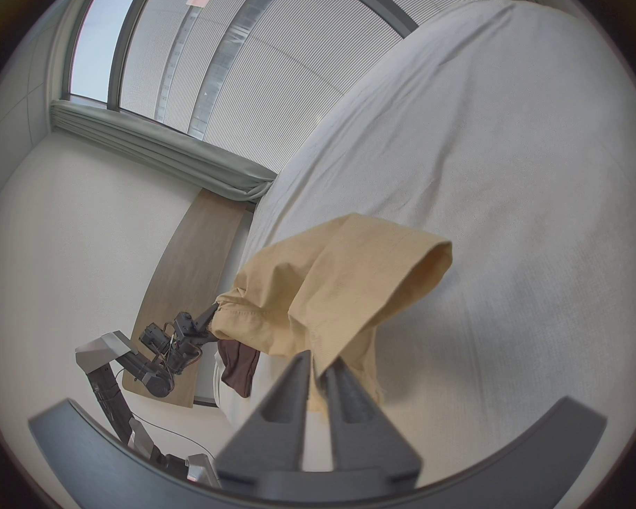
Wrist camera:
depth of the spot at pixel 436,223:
0.18 meters.
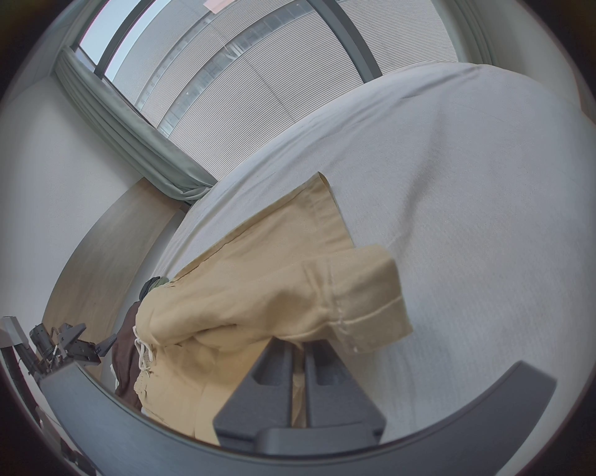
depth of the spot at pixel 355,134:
0.25 meters.
